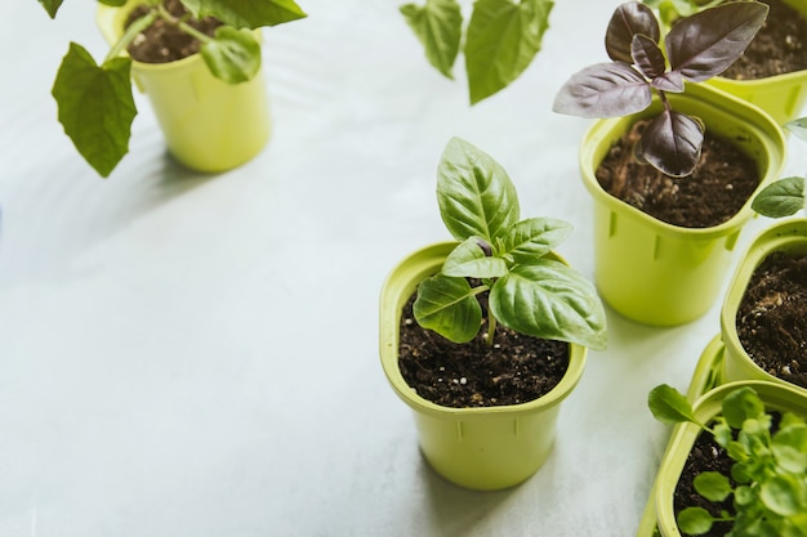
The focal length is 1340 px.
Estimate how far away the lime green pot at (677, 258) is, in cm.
63.5
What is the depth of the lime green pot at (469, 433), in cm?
58.8
